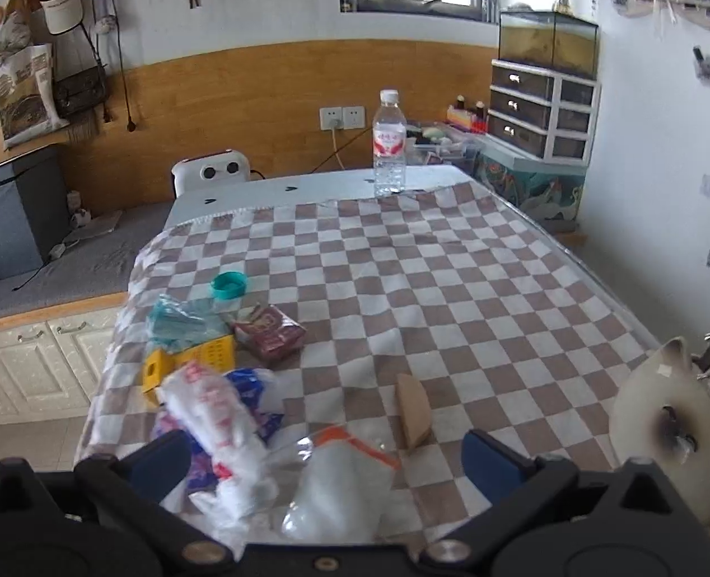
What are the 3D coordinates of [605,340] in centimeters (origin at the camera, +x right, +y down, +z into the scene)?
(31.6, 5.7, 45.5)

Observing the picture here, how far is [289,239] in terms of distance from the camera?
0.669 m

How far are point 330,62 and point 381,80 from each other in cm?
19.9

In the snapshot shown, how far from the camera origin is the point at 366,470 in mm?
284

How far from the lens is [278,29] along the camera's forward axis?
1.248 meters

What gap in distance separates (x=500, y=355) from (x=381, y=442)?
177 millimetres

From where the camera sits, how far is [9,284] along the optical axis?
1.023 metres

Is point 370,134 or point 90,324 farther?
point 370,134

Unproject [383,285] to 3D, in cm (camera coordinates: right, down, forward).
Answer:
(3.8, -0.5, 55.5)

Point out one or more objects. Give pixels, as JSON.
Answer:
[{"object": "clear wrapper", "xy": [338, 485]}, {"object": "water bottle", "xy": [388, 144]}]

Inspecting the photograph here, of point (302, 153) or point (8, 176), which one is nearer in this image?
point (8, 176)

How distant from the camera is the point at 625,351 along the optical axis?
1.425 ft

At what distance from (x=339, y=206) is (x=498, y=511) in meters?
0.702

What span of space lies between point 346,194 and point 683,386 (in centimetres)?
71.2

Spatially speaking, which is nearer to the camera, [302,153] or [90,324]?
[90,324]

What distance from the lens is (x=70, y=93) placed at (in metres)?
1.069

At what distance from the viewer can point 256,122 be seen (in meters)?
1.404

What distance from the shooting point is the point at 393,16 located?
4.308ft
